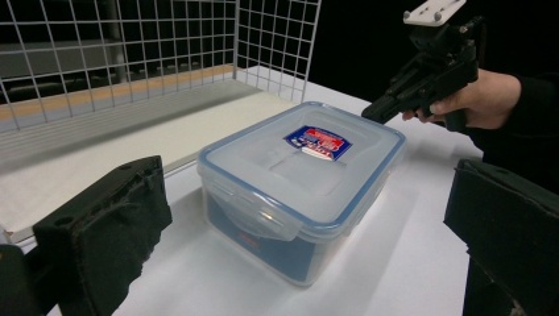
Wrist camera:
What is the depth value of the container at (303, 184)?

20.3 centimeters

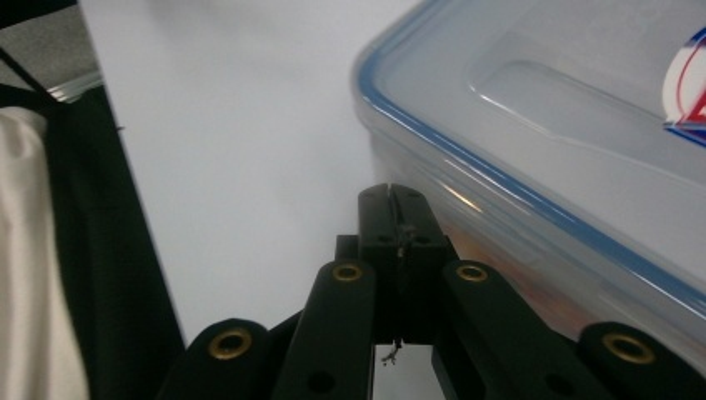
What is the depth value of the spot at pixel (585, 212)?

14.7 centimeters

